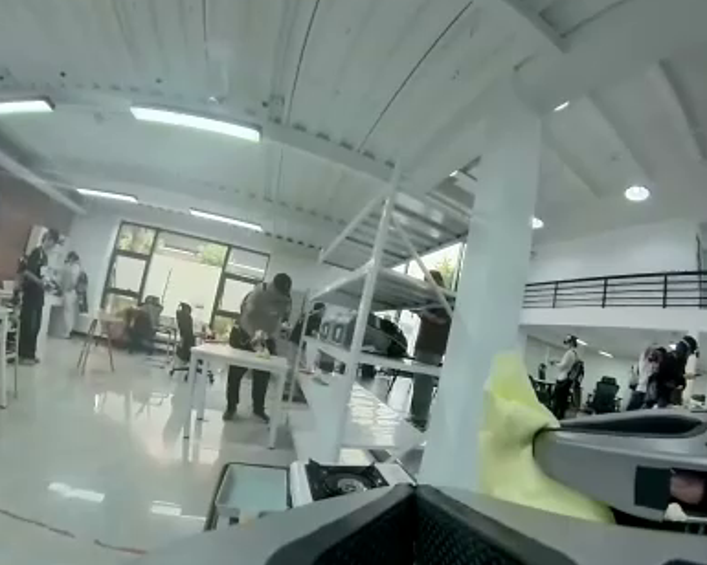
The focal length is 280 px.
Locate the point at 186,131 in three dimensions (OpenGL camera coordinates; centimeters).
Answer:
(-193.5, 179.2, -299.4)

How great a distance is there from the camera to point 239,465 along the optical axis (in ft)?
2.182

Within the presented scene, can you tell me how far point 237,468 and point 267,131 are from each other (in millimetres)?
2829

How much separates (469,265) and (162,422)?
2.868 meters

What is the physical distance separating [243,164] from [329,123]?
5.065 feet

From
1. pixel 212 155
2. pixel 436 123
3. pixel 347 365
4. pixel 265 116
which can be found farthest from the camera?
pixel 212 155

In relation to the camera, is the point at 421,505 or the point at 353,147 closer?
the point at 421,505

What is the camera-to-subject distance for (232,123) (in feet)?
7.183

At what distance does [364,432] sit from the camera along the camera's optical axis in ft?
4.419

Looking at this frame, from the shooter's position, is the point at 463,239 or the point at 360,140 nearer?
the point at 463,239

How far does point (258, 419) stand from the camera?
9.004ft

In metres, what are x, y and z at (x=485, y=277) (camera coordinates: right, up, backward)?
(0.594, 0.039, -1.179)

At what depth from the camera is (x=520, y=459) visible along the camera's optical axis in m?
0.110

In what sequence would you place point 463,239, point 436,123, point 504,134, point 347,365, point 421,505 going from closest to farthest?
point 421,505 < point 347,365 < point 504,134 < point 463,239 < point 436,123

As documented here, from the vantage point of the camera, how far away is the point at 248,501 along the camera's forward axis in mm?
540

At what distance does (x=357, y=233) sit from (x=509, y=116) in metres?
1.279

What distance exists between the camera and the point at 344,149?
2.834m

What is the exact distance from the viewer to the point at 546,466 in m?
0.096

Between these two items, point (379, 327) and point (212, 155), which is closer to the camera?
point (379, 327)

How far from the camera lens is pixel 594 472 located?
0.071 meters

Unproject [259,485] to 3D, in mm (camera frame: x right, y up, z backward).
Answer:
(-278, -526, -617)

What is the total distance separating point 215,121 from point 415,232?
186.1 centimetres

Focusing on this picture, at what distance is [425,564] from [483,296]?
1222 mm
